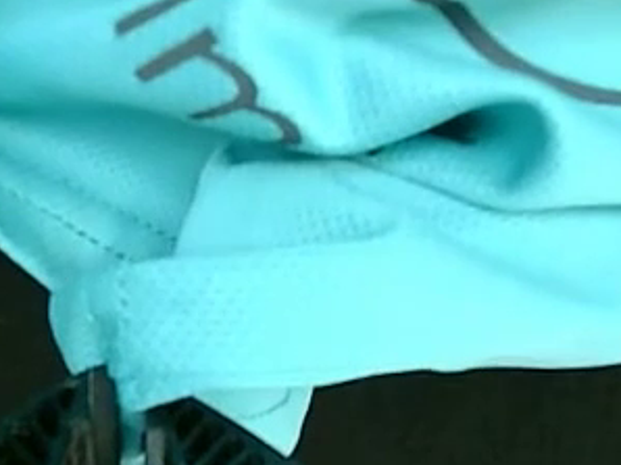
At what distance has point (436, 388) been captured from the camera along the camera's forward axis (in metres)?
0.190

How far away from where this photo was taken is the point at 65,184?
152 mm

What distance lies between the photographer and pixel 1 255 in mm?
162

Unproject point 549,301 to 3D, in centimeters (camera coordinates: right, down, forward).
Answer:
(3.7, 1.1, 15.4)

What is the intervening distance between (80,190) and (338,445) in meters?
0.080

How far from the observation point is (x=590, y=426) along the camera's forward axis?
0.197 metres

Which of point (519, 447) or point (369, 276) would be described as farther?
point (519, 447)

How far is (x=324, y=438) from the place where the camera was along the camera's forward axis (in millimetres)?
195

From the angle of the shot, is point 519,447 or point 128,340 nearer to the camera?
point 128,340

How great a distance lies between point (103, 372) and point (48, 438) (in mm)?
19

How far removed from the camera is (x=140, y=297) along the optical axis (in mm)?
131

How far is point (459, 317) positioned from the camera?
0.487ft

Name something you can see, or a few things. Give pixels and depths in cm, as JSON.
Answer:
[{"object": "teal shirt", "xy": [563, 234], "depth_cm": 15.3}]

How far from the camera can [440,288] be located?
14.7 centimetres

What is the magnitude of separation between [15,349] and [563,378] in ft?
0.346

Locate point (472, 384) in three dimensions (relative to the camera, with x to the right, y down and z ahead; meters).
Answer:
(0.032, 0.030, 0.190)

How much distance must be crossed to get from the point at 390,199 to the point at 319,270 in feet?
0.059
